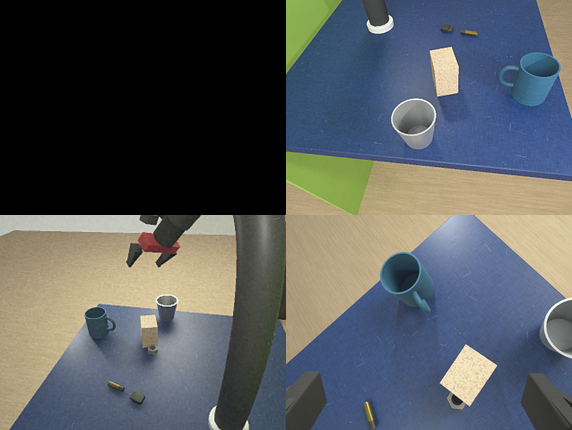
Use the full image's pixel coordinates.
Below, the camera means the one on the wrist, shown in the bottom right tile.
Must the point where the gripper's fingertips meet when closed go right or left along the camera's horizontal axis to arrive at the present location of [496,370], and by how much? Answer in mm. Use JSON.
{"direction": "right", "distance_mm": 123}

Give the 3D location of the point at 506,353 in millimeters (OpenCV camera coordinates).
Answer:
(138, 55, 358)

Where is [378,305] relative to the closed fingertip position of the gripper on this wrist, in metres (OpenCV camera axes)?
(-0.111, -0.069, 0.346)

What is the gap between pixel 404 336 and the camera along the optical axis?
41.6 cm

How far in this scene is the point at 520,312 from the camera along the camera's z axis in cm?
36.3

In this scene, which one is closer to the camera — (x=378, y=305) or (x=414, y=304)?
(x=414, y=304)

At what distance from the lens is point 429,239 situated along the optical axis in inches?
17.28

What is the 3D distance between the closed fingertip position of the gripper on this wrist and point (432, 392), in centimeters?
29.8

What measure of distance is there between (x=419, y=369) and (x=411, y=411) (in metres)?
0.08

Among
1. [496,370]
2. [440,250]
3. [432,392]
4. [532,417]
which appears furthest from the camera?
[440,250]

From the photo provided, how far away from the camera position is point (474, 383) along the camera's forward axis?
0.921ft

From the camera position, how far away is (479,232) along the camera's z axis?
0.41 metres

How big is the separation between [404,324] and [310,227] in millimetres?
1920

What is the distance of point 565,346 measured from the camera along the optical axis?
0.33 metres

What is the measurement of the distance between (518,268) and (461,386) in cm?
24.7

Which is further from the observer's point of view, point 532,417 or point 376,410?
point 376,410

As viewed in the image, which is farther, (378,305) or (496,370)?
(378,305)

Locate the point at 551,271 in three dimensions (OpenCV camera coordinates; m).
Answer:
(0.731, -0.302, 1.189)

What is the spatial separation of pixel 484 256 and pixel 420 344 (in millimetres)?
218

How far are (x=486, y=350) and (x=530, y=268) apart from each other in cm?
17.5

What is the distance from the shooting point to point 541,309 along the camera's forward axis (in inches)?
13.95

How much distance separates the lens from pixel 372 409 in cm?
40.9

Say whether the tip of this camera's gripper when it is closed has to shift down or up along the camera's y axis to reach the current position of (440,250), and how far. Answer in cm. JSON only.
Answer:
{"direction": "up", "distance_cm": 18.7}

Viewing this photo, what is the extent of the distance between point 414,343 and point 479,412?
0.578 ft

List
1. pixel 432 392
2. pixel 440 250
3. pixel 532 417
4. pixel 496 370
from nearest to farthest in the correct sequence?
pixel 532 417
pixel 496 370
pixel 432 392
pixel 440 250

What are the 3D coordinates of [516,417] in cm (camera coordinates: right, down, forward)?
(14.7, 16.1, 33.7)

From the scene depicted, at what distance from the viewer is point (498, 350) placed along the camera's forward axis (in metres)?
0.36
